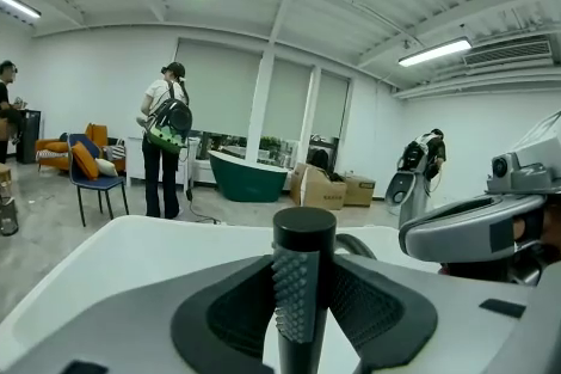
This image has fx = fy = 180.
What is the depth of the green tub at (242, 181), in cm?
253.5
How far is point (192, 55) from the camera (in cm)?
247.0
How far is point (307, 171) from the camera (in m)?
2.532
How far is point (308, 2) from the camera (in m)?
1.816
